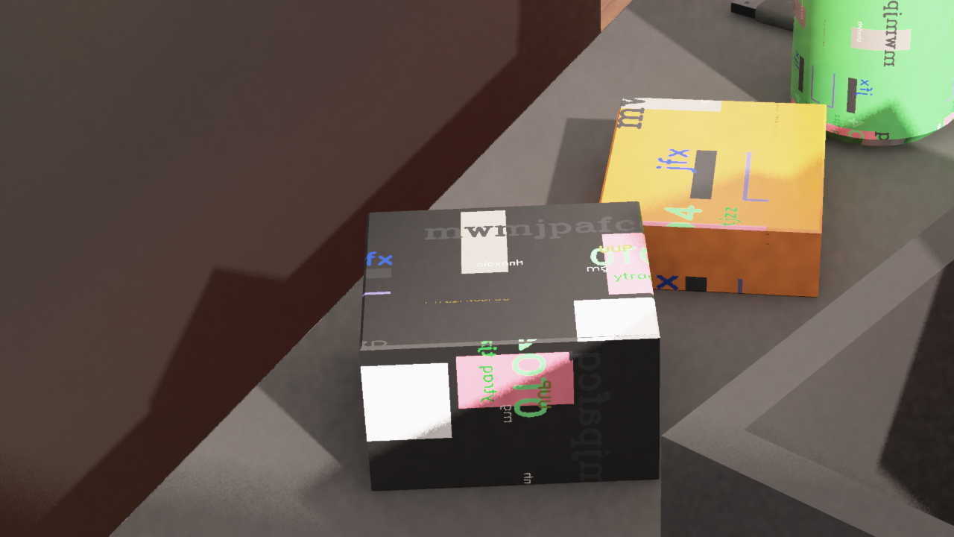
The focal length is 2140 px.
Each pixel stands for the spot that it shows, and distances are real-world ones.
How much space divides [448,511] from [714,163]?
0.175 m

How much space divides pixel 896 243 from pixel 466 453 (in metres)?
0.192

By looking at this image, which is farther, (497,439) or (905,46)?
(905,46)

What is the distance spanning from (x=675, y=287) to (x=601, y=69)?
161 mm

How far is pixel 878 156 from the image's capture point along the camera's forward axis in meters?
0.773

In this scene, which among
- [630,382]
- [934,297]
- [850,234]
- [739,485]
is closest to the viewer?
[739,485]

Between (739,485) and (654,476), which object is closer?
(739,485)

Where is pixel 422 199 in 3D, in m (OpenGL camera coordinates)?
(-0.024, 0.030, -0.934)

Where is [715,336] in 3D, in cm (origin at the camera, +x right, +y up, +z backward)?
(7.6, -2.2, -68.2)

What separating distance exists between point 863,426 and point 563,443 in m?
0.142

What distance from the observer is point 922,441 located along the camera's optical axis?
515 mm

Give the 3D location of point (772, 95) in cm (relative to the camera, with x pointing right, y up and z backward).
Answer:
(11.3, 6.6, -81.6)

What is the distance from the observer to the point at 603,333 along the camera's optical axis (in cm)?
59.5

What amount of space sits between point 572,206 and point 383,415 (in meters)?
0.095

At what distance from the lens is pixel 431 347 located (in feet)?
1.951

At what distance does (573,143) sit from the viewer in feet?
2.596

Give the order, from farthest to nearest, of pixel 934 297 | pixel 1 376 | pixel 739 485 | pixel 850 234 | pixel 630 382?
pixel 850 234 > pixel 1 376 > pixel 630 382 > pixel 934 297 > pixel 739 485

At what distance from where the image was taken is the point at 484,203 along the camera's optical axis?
75.7cm

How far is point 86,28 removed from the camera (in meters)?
0.683

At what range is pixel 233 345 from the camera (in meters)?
0.812

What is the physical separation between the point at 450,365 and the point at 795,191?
0.164m

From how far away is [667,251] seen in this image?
0.697m
